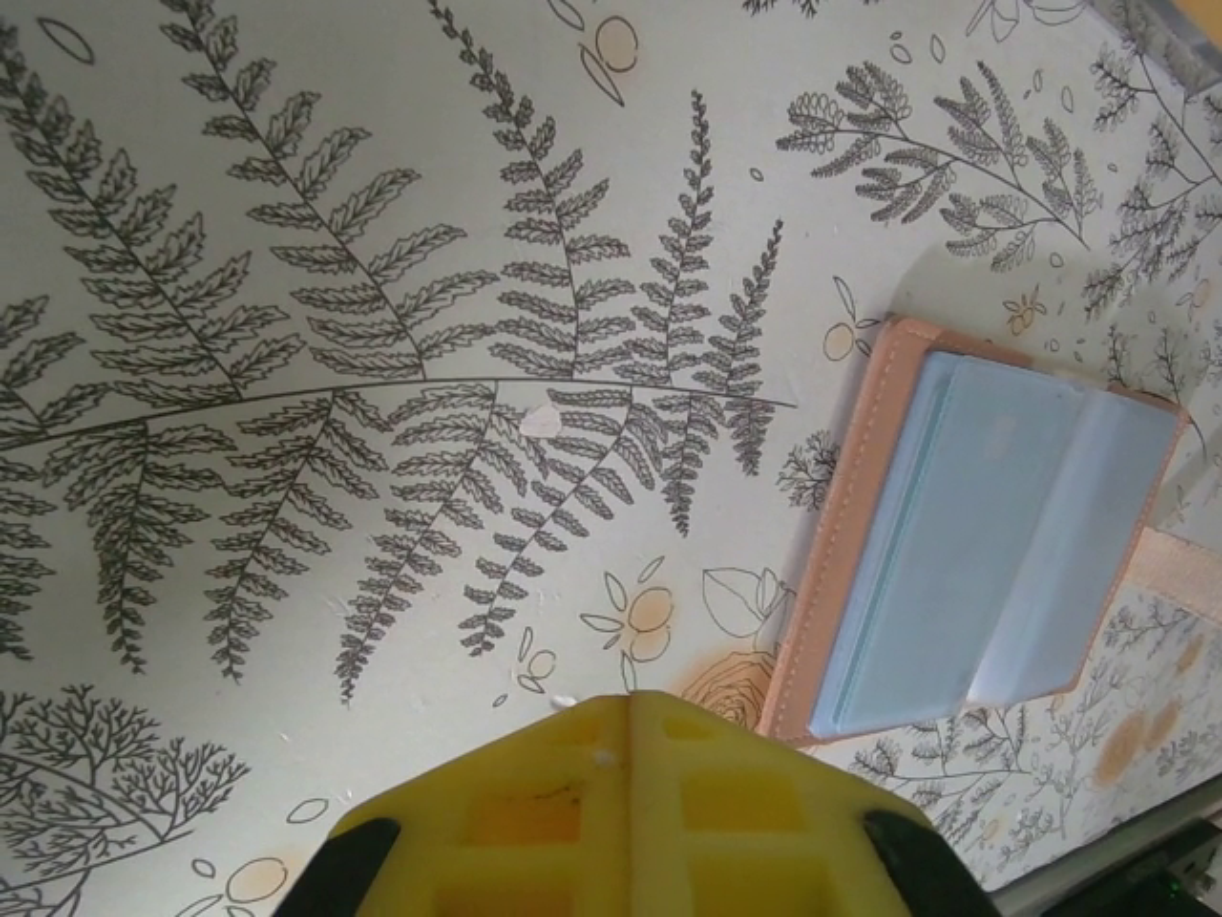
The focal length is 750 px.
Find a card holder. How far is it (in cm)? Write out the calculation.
Location: (995, 482)
Opposite edges: (917, 718), (1033, 372)
Span in pixels = sqrt((1033 - 917)**2 + (718 - 372)**2) = 365 px
Physical span ~ 9.4 cm
Distance = focal length * physical span / span in pixels = 750 * 9.4 / 365 = 19.3 cm
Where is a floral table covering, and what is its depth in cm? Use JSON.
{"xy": [440, 333], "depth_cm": 10.9}
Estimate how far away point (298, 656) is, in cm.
11.4
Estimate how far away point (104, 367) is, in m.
0.089
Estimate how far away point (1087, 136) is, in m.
0.176
